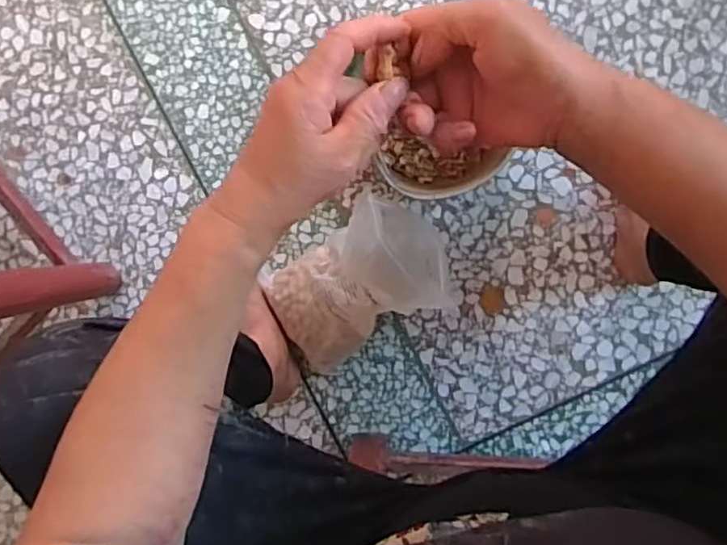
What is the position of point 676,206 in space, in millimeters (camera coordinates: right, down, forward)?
(154, -33, 310)

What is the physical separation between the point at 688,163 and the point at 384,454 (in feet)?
1.832

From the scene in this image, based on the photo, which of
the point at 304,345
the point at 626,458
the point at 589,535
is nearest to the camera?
the point at 589,535

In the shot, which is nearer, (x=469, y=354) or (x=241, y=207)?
(x=241, y=207)

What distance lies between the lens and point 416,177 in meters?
0.766

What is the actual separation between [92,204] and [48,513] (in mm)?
575

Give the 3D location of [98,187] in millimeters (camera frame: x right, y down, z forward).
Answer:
(-356, -114, 822)

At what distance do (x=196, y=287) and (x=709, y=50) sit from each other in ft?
2.262

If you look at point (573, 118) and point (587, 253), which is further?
point (587, 253)

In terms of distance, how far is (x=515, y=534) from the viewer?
1.085ft

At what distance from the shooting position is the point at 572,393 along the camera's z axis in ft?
2.598

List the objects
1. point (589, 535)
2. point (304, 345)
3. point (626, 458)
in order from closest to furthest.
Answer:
point (589, 535), point (626, 458), point (304, 345)

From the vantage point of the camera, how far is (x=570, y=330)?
2.571ft

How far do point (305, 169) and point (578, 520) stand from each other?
8.97 inches

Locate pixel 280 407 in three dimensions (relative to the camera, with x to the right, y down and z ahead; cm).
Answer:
(-11.1, 17.9, 83.4)

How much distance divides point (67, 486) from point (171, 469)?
5.4 cm

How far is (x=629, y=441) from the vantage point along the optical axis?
45.1cm

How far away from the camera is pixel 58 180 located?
32.43 inches

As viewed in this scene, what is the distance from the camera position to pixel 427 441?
81.6 centimetres

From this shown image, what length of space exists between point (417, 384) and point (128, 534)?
1.701 feet

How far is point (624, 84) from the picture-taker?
30.2 cm

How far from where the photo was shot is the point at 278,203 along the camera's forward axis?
32.5 centimetres

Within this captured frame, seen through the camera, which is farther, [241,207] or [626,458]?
[626,458]
